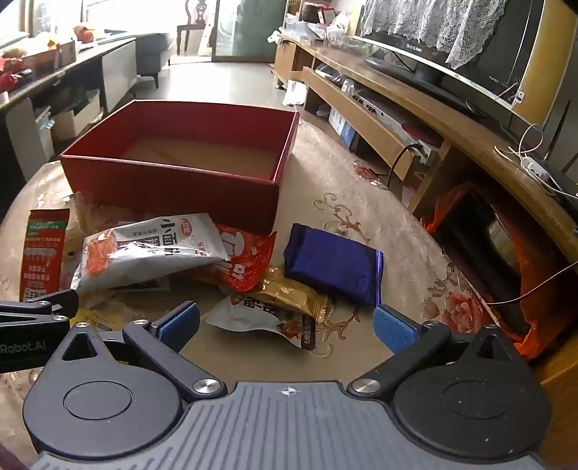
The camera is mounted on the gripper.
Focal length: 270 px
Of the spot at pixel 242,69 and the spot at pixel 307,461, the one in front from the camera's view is the spot at pixel 307,461.
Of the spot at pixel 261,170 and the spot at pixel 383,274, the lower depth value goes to the spot at pixel 383,274.
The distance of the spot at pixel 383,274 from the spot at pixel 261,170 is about 20.5 cm.
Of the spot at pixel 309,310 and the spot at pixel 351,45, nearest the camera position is the spot at pixel 309,310.
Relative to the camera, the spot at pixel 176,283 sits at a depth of 22.5 cm.
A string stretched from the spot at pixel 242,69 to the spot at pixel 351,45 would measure 131.5 cm.
